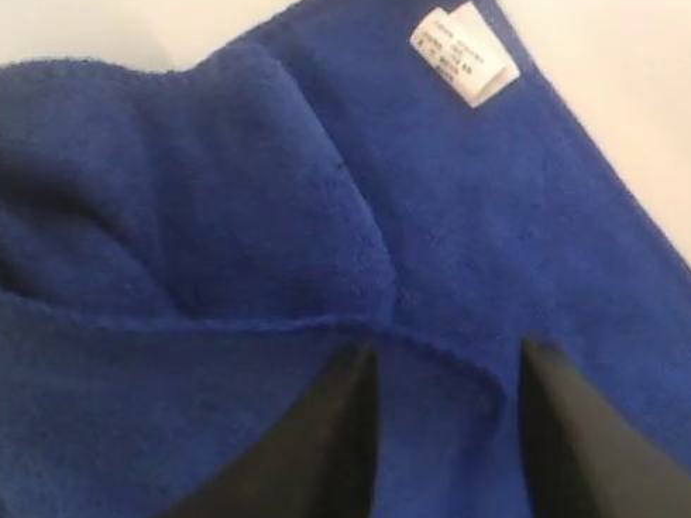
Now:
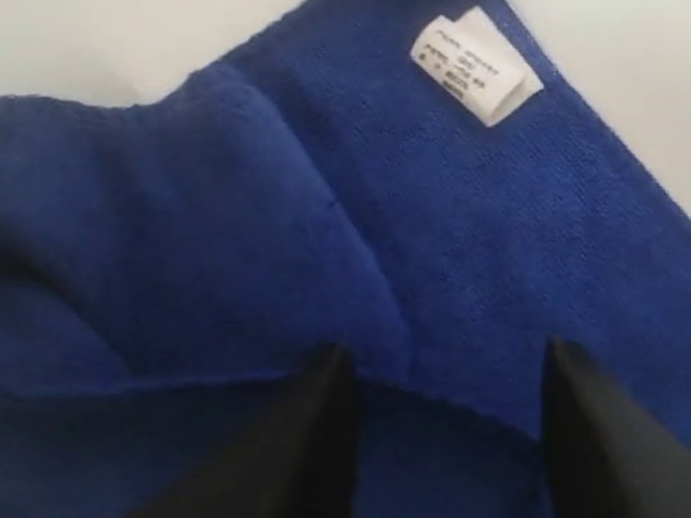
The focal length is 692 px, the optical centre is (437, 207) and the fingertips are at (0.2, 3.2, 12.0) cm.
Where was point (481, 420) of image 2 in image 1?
[460, 362]
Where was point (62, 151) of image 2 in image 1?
[111, 109]
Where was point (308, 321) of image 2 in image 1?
[316, 258]
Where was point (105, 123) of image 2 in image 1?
[144, 86]
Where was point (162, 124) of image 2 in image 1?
[194, 89]
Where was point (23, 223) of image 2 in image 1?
[80, 167]
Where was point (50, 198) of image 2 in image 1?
[103, 147]
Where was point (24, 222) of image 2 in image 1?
[82, 166]
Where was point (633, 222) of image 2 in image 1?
[586, 193]
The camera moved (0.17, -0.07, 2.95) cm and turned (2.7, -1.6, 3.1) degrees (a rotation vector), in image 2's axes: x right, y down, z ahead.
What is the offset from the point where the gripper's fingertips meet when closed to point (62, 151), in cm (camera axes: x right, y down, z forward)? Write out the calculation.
Same point in image 1: (111, 109)
Lens distortion: small
Corrected for the turn = (111, 109) rotated by (-2.7, 1.6, -3.1) degrees = (132, 160)
Disparity in x = 132 - 62 = 70 px
Pixels from centre = 132 - 437 = -305 px
Depth = (focal length × move right - pixels from centre × move ahead) / disparity = (692 × 0.17 - (-305) × 2.95) / 70 = (117.64 - (-899.75)) / 70 = 1017.39 / 70 = 14.5 cm
Right of the camera = (x - centre x) × depth / focal length = (62 - 437) × 14.5 / 692 = -7.9 cm
Down from the camera = (y - centre y) × depth / focal length = (151 - 207) × 14.5 / 692 = -1.2 cm
Offset = (right, down, depth) - fingertips = (-7.9, -1.2, 14.5) - (0.2, 3.2, 12.0) = (-8.1, -4.4, 2.5) cm
Would the fingertips close on that exact spot? no
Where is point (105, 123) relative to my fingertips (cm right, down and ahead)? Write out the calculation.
Same point in image 1: (144, 86)
Lens distortion: small
Corrected for the turn = (144, 86) rotated by (-2.7, 1.6, -3.1) degrees = (163, 136)
Disparity in x = 163 - 105 = 58 px
Pixels from centre = 163 - 437 = -274 px
Depth = (focal length × move right - pixels from centre × move ahead) / disparity = (692 × 0.17 - (-274) × 2.95) / 58 = (117.64 - (-808.3)) / 58 = 925.94 / 58 = 16.0 cm
Right of the camera = (x - centre x) × depth / focal length = (105 - 437) × 16.0 / 692 = -7.7 cm
Down from the camera = (y - centre y) × depth / focal length = (123 - 207) × 16.0 / 692 = -1.9 cm
Offset = (right, down, depth) - fingertips = (-7.7, -1.9, 16.0) - (0.2, 3.2, 12.0) = (-7.9, -5.1, 4.0) cm
Would the fingertips close on that exact spot? no
